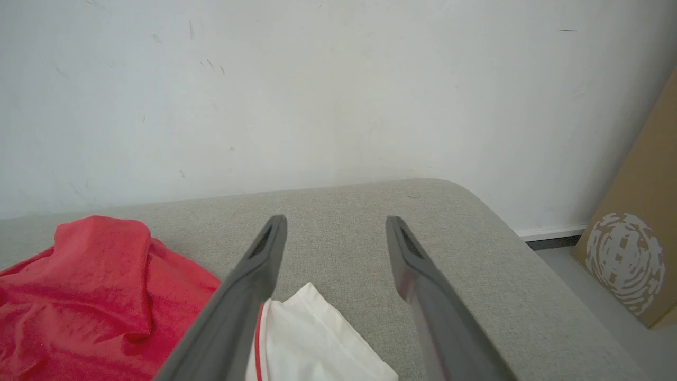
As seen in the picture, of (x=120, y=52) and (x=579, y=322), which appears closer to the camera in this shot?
(x=579, y=322)

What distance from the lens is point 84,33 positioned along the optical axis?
39.9cm

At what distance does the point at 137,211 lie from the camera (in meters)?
0.438

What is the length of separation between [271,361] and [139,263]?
0.482 ft

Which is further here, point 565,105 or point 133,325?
point 565,105

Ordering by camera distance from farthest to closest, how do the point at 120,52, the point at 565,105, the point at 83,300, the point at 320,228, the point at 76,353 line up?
the point at 565,105
the point at 120,52
the point at 320,228
the point at 83,300
the point at 76,353

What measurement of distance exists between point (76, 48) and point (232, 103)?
0.857 feet

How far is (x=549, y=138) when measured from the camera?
0.559 meters

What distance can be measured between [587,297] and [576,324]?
0.542 metres

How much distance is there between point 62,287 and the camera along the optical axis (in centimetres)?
21.8

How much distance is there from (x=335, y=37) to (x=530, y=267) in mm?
431

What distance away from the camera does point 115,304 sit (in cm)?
21.6

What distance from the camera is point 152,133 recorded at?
493mm

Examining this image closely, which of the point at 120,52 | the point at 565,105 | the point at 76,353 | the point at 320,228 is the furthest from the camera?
the point at 565,105

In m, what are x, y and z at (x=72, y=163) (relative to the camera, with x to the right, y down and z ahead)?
(-0.542, -0.053, 0.517)

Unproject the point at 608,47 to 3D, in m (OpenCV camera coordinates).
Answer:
(0.519, -0.271, 0.465)

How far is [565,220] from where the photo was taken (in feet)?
2.279

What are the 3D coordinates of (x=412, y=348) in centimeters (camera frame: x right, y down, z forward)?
(6.4, 13.4, 21.6)

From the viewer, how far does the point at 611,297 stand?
23.20 inches

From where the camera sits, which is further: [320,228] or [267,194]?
[267,194]

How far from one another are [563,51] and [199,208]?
0.710 meters

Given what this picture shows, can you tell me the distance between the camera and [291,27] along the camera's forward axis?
1.368ft

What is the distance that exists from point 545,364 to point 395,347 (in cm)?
12.2
